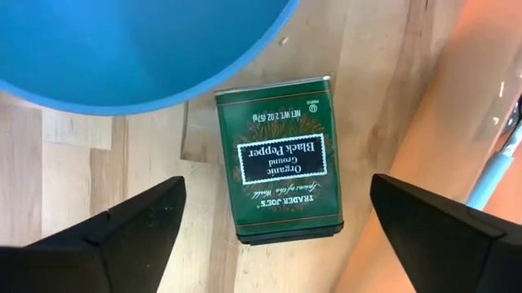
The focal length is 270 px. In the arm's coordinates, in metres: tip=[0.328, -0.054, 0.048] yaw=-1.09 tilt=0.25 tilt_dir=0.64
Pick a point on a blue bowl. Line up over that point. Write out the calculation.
Blue bowl: pixel (103, 57)
Spot straight below the gripper: (282, 173)
Error right in the picture ≈ -0.092 m
Error up in the picture ≈ 0.060 m
Picture right, in the arm's axes = (cos(yaw), sin(yaw)) = (cos(-1.09), sin(-1.09)) = (0.462, -0.887)
Picture up, in the arm's axes = (-sin(yaw), cos(yaw)) = (0.887, 0.462)
Move = error right × picture right + error up × picture up = -0.092 × (0.462, -0.887) + 0.060 × (0.887, 0.462) = (0.011, 0.109) m
New position = tip + move = (0.328, -0.054) + (0.011, 0.109) = (0.339, 0.055) m
Distance to move = √(0.011² + 0.109²) = 0.110 m
Already lined up (within 0.02 m)? 0.110 ≥ 0.02, so no
